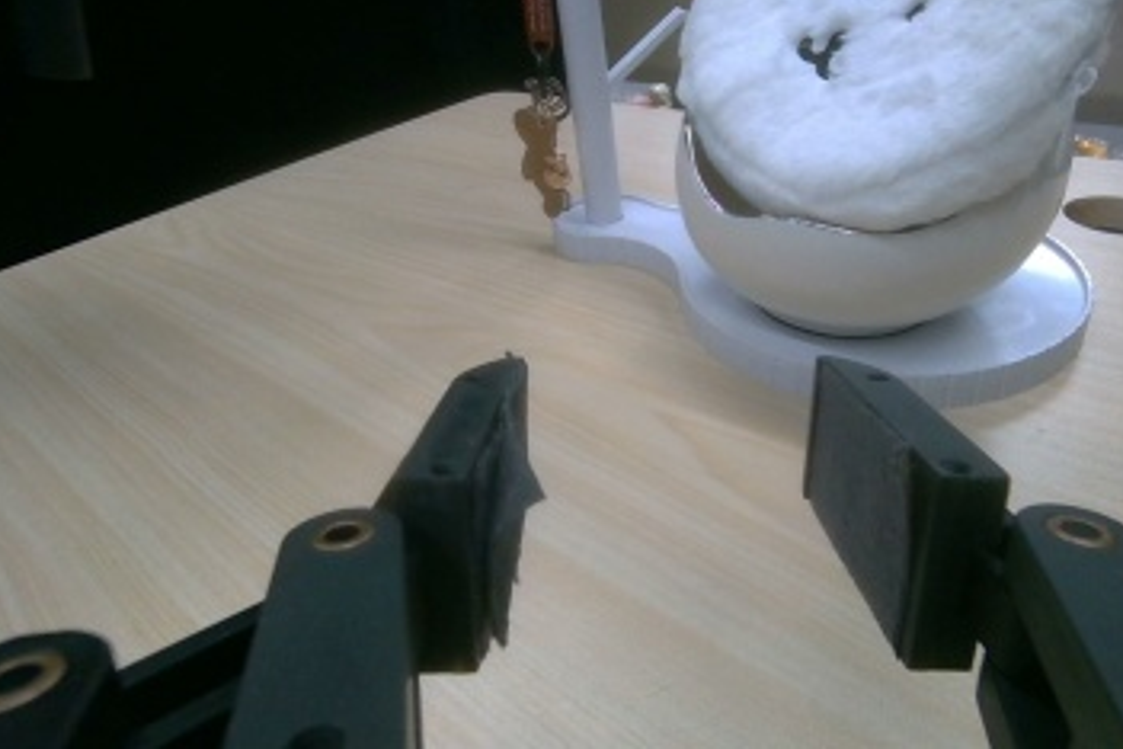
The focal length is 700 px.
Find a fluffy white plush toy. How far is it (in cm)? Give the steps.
Position in the image: (878, 94)
Endpoints: (686, 105), (1073, 105)
Size in the image = 1073 − 686 = 387 px
Actual size ≈ 11.9 cm
Depth = focal length × actual size / size in the image = 700 × 11.9 / 387 = 21.5 cm
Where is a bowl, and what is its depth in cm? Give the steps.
Position in the image: (839, 280)
Endpoints: (687, 224), (1042, 236)
Size in the image = √((1042 − 687)² + (236 − 224)²) = 355 px
Actual size ≈ 11.6 cm
Depth = focal length × actual size / size in the image = 700 × 11.6 / 355 = 22.9 cm
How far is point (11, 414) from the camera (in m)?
0.303
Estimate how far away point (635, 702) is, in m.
0.169
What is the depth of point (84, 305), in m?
0.385
